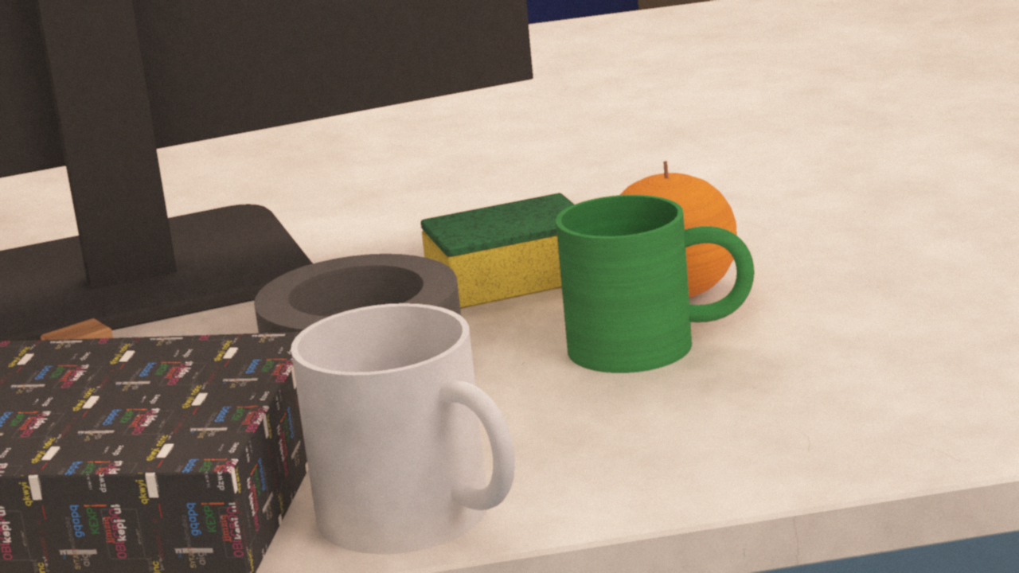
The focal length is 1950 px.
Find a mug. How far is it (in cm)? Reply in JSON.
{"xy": [397, 428], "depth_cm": 87.9}
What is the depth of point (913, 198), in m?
1.282
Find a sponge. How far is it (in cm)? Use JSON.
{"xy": [499, 248], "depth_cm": 117.0}
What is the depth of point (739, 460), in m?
0.957
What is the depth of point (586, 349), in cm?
107.1
